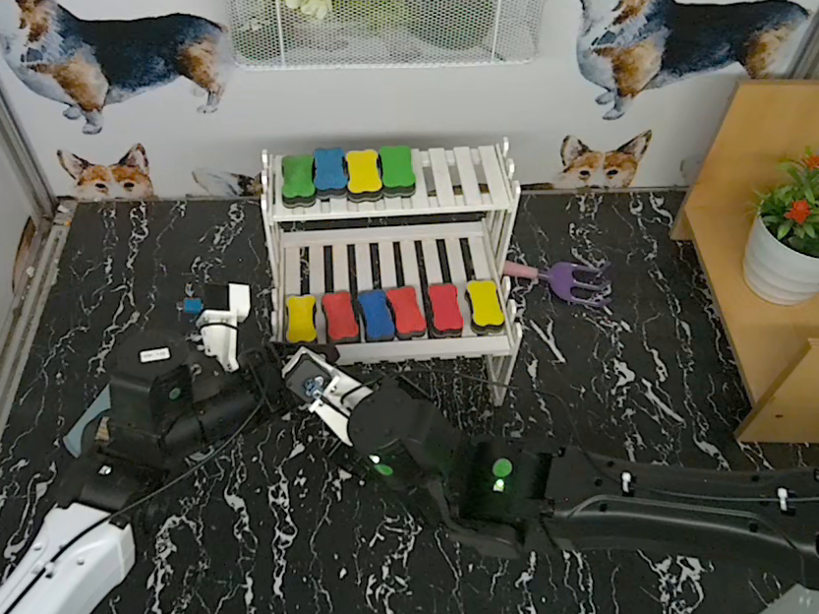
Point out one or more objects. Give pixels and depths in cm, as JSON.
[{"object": "white wooden shelf", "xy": [460, 209], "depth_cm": 84.9}, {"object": "purple pink toy rake", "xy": [566, 276], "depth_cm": 113.1}, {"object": "potted plant white pot", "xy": [811, 222], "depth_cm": 90.2}, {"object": "wooden corner shelf", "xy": [803, 381], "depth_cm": 83.1}]
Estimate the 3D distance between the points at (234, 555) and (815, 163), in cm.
84.6
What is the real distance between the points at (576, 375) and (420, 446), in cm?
55.0
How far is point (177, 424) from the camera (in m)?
0.640
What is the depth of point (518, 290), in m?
1.121
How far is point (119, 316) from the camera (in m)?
1.092
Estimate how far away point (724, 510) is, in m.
0.474
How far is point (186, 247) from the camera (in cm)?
117.9
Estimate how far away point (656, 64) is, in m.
1.103
